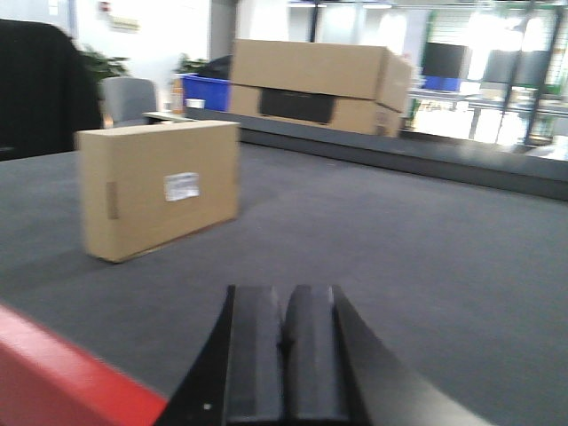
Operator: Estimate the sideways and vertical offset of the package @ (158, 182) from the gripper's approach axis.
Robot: Left by 0.148 m and down by 0.101 m
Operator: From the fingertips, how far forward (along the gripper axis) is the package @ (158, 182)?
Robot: 0.406 m
